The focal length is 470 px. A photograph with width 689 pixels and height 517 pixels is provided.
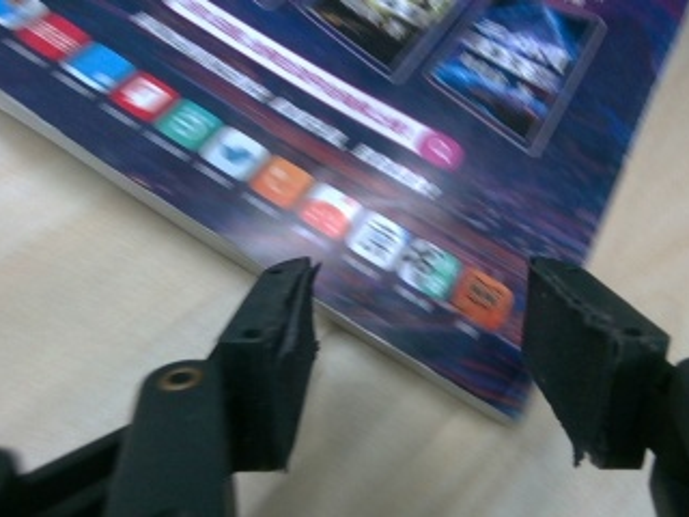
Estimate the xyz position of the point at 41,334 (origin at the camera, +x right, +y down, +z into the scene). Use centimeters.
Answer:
(-7.2, 1.8, 11.8)

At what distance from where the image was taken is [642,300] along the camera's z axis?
0.411ft

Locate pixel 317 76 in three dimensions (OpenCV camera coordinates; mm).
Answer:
(-8, -53, 138)

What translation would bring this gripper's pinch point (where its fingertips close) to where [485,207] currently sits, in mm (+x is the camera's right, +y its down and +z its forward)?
(17, -20, 5)

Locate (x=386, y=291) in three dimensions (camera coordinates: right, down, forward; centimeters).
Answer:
(0.9, 0.7, 10.1)

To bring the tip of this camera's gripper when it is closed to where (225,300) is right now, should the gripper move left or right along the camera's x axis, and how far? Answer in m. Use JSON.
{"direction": "left", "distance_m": 0.049}

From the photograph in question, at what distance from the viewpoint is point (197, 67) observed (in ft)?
0.439

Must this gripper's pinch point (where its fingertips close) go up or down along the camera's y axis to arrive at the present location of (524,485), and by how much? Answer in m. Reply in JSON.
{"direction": "down", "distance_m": 0.046}

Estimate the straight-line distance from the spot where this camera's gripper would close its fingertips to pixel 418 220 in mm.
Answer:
17

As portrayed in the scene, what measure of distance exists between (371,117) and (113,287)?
0.081m

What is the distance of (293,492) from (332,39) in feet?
0.420

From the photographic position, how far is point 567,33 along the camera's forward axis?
0.506 ft

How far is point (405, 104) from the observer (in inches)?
5.31

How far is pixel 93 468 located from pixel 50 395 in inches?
2.35

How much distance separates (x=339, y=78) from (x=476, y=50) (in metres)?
0.047

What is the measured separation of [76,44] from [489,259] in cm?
12.4

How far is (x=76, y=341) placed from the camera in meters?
0.117

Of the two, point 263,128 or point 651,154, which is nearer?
point 263,128

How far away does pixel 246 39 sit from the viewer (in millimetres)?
144

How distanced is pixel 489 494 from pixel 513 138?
0.094 m

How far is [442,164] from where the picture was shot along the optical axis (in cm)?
12.4

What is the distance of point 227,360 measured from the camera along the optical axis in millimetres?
68

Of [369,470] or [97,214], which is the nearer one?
[369,470]

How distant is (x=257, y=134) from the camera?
123 mm

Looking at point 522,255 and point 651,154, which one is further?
point 651,154
